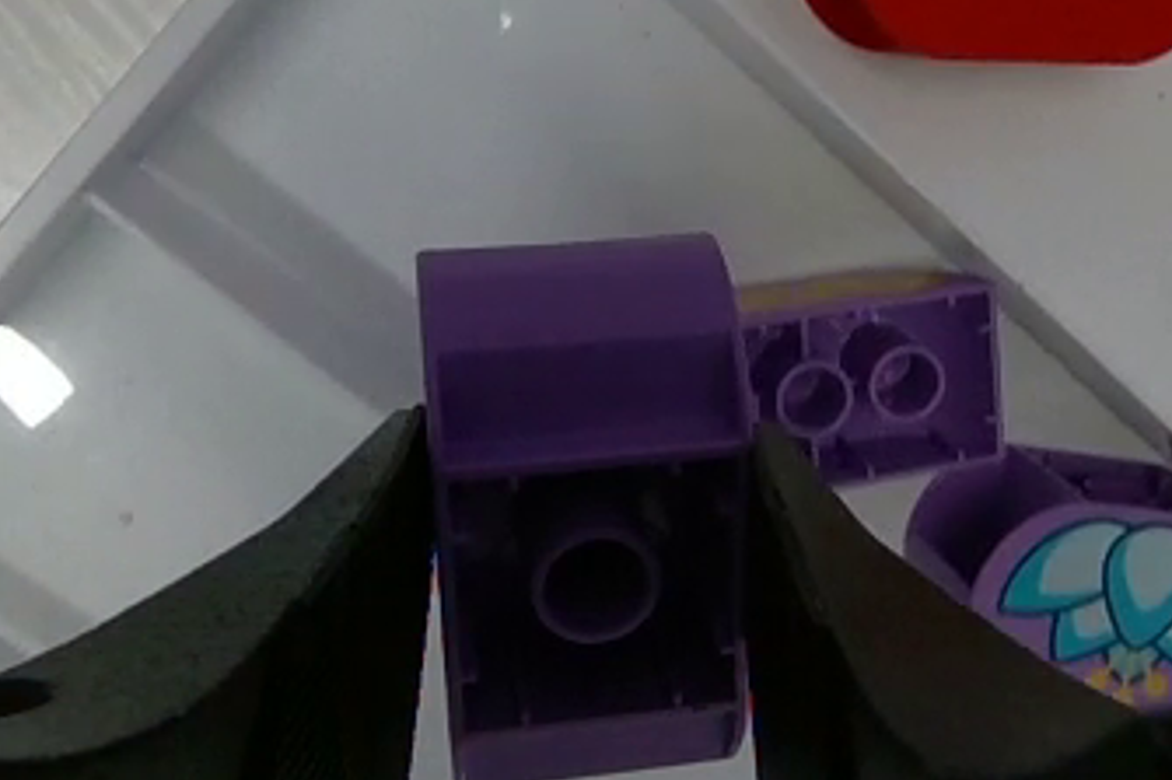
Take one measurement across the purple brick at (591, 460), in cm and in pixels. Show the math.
Physical size ≈ 5.3 cm
Endpoints: (576, 245), (614, 772)
Apparent size = √((614 − 576)² + (772 − 245)²) = 528 px
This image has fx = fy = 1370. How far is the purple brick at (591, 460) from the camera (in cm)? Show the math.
Distance from the camera = focal length × physical size ÷ apparent size = 1370 × 5.3 ÷ 528 = 13.8 cm
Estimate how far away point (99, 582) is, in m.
0.235
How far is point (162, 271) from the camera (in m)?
0.225
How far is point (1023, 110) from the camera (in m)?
0.243
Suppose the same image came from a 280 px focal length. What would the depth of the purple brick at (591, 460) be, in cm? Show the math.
Distance from the camera = focal length × physical size ÷ apparent size = 280 × 5.3 ÷ 528 = 2.8 cm
